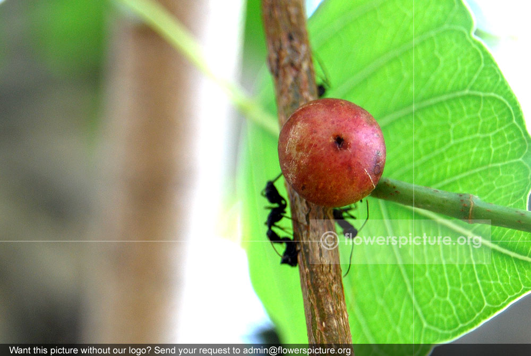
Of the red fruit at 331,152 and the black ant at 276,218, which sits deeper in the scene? The black ant.
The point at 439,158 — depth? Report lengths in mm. 89 millimeters.
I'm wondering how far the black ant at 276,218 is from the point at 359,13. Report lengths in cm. 3 centimeters.
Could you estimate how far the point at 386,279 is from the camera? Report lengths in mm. 94 millimeters.
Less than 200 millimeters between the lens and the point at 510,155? Yes.
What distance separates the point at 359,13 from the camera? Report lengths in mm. 104 millimeters.
